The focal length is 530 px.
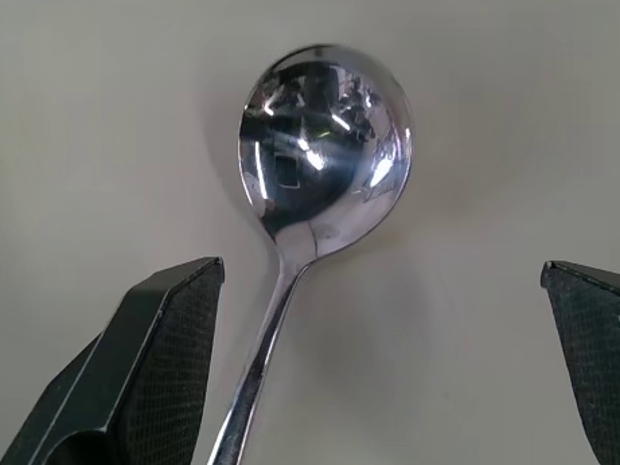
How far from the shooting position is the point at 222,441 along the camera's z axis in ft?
0.37

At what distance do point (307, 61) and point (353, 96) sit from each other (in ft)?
0.05

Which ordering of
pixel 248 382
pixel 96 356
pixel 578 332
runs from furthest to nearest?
pixel 248 382
pixel 578 332
pixel 96 356

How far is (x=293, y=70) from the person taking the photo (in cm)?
13.6

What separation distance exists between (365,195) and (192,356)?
6.3cm

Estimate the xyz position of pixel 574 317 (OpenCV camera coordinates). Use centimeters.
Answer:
(4.5, 1.5, 9.1)

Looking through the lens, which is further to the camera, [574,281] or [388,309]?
[388,309]

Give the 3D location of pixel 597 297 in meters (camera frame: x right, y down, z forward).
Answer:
(0.045, 0.010, 0.083)

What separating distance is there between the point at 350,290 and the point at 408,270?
0.02m

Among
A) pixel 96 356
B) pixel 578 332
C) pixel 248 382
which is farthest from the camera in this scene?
pixel 248 382

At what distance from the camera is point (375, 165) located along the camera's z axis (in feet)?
0.43

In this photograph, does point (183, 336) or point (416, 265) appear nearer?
point (183, 336)

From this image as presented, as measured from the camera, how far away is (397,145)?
132mm

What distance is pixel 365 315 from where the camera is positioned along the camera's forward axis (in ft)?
0.43

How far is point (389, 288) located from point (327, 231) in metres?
0.02

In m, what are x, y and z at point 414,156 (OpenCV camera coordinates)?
(0.029, -0.021, 0.146)

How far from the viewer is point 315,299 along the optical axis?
0.14 meters

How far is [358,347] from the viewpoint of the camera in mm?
128

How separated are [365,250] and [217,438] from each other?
59 mm

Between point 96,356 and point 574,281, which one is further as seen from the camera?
point 574,281

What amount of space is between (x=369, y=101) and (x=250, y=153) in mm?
32

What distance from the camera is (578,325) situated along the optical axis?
0.294 feet

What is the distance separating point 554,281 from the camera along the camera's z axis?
98 mm
